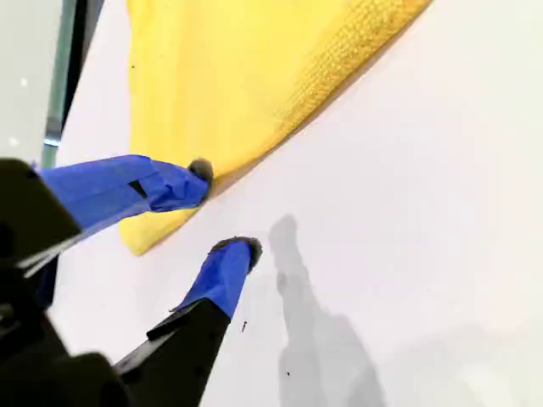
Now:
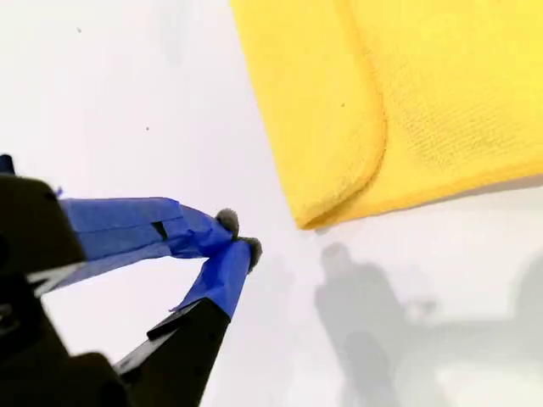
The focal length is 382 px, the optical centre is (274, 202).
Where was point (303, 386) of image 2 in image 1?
[108, 311]
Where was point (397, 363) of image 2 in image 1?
[144, 279]
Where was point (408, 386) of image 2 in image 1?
[145, 295]
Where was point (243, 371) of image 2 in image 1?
[86, 308]
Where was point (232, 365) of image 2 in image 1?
[83, 304]
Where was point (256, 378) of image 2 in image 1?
[90, 312]
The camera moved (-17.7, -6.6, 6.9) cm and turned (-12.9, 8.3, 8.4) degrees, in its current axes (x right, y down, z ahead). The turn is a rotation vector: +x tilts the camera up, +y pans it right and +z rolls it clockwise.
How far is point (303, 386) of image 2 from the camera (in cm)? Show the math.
Match in image 1: (108, 311)
Lens distortion: small
Without the rotation = (108, 311) rotated by (12.9, -8.3, -8.4) degrees = (60, 254)
Disparity in x = 60 - 303 = -243 px
Pixels from centre = 60 - 274 = -214 px
Depth = (focal length * move right - pixels from centre * move ahead) / disparity = (382 * (-17.7) - (-214) * 6.9) / (-243) = (-6761.4 - (-1476.6)) / (-243) = -5284.8 / (-243) = 21.7 cm
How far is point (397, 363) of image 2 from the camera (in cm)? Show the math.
Match in image 1: (144, 279)
Lens distortion: small
Without the rotation = (144, 279) rotated by (12.9, -8.3, -8.4) degrees = (90, 217)
Disparity in x = 90 - 397 = -307 px
Pixels from centre = 90 - 274 = -184 px
Depth = (focal length * move right - pixels from centre * move ahead) / disparity = (382 * (-17.7) - (-184) * 6.9) / (-307) = (-6761.4 - (-1269.6)) / (-307) = -5491.8 / (-307) = 17.9 cm
